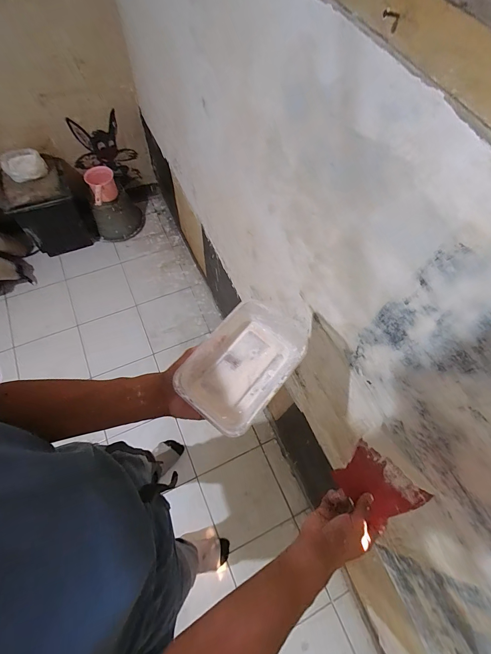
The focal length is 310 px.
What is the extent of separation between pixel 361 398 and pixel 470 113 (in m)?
0.458

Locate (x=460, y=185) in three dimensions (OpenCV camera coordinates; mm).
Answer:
(189, -124, 272)

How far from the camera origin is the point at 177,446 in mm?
1333

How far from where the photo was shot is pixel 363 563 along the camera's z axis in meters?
1.097

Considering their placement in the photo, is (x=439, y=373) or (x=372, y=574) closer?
(x=439, y=373)

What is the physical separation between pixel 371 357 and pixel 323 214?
9.57 inches

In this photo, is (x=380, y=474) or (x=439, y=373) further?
(x=380, y=474)

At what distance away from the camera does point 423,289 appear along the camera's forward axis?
1.174 ft

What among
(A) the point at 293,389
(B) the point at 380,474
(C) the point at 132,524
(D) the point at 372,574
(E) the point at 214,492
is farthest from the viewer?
(E) the point at 214,492

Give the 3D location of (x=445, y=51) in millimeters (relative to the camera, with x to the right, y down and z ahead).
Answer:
(165, -227, 256)

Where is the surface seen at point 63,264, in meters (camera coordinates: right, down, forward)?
(-0.965, -0.333, 1.647)

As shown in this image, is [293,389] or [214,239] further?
[214,239]

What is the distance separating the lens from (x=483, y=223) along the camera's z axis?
10.63 inches

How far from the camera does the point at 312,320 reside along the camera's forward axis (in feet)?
2.101

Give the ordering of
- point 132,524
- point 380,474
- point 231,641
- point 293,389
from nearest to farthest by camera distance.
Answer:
point 231,641, point 132,524, point 380,474, point 293,389

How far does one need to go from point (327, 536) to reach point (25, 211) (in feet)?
5.450

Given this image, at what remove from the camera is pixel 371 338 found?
489 millimetres

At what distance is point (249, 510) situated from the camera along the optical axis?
4.149 ft

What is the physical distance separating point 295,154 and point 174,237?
4.662 feet

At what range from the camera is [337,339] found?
581 millimetres

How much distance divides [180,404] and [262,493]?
3.453 ft

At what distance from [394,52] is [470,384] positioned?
0.346 m

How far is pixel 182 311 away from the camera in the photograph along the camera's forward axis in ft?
5.287
